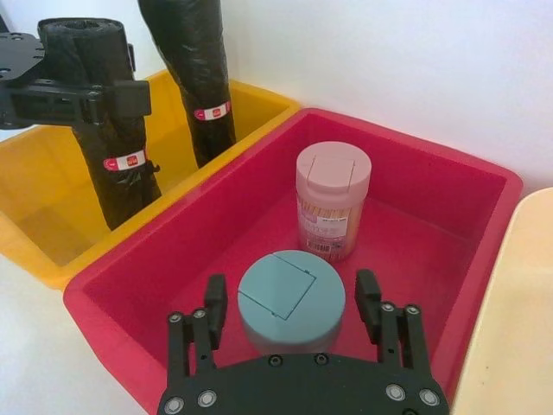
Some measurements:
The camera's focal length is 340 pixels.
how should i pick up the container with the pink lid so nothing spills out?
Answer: grip its sides, keep it upright
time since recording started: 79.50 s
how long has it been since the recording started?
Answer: it's been 79.50 s since the recording started.
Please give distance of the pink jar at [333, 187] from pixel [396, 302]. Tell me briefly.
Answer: 0.10 m
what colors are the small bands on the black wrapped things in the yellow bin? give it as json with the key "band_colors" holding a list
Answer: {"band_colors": ["red", "white"]}
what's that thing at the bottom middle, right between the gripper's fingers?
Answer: a round container with a blue-grey lid
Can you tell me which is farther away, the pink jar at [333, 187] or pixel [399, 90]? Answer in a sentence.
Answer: Pixel [399, 90], it's more distant.
